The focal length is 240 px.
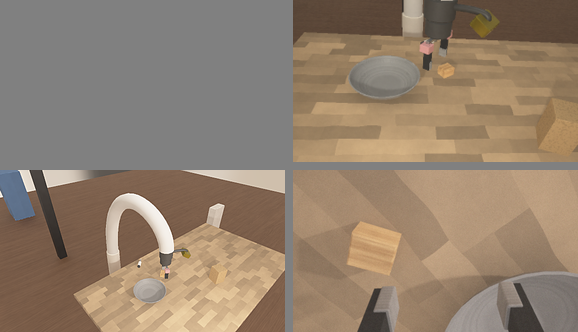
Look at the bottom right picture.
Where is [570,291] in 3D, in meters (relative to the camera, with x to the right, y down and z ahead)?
(0.132, 0.039, 0.225)

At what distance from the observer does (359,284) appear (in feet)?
0.778

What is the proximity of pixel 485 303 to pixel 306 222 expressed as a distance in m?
0.183

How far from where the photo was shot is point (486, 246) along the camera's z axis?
21.6cm

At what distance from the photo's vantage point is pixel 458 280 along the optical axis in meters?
0.234

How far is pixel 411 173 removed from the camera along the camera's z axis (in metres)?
0.187

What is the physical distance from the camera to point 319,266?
8.99 inches

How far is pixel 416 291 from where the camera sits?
9.48 inches

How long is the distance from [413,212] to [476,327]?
0.145 meters

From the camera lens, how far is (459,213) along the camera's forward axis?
0.201 m

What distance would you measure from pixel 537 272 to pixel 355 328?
20.2cm

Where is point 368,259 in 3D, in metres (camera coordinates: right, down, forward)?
(-0.055, 0.007, 0.194)

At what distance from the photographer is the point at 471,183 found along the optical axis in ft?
0.623

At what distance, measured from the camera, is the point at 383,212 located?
0.663 feet

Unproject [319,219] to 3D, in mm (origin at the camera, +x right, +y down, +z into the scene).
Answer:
(-99, -27, 206)
